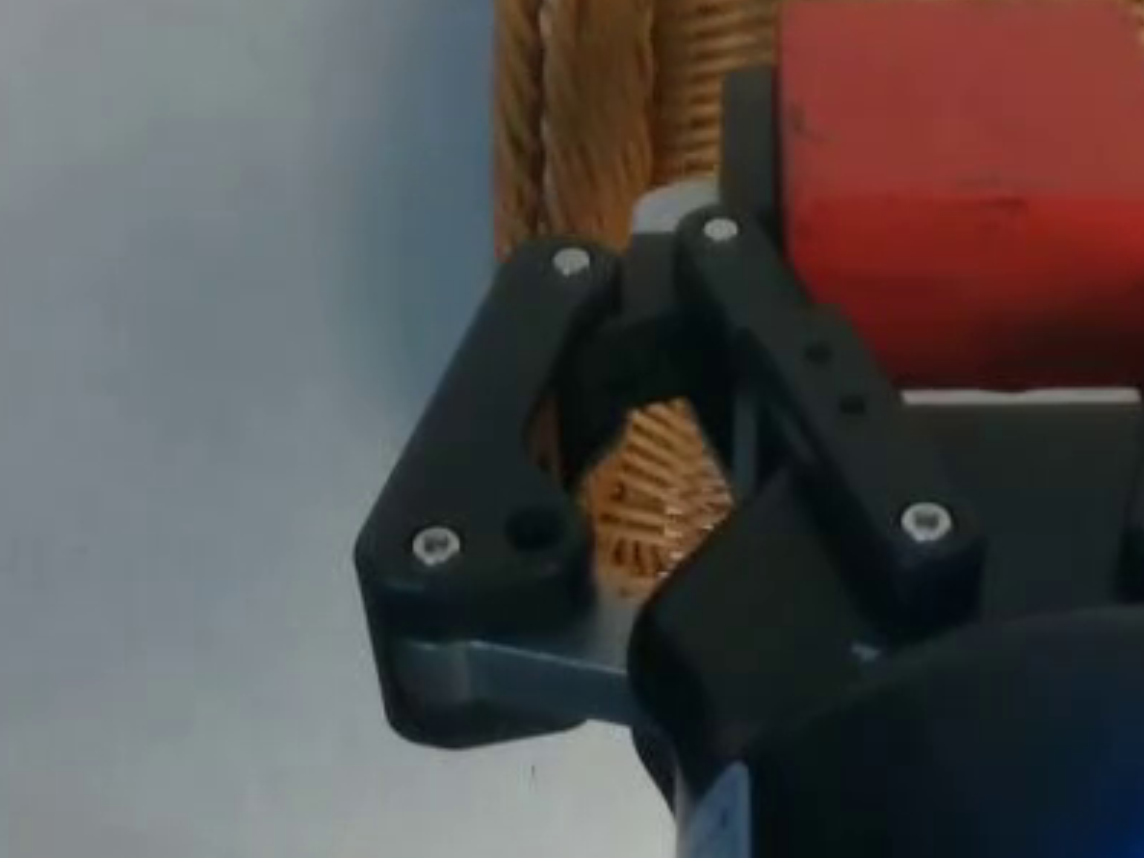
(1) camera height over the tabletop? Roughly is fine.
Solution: The camera is at 34 centimetres.
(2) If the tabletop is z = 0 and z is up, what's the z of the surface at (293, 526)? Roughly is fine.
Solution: It's 0 centimetres up.
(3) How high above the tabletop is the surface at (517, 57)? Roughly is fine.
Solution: It's 6 centimetres up.
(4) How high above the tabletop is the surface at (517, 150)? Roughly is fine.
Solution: It's 6 centimetres up.
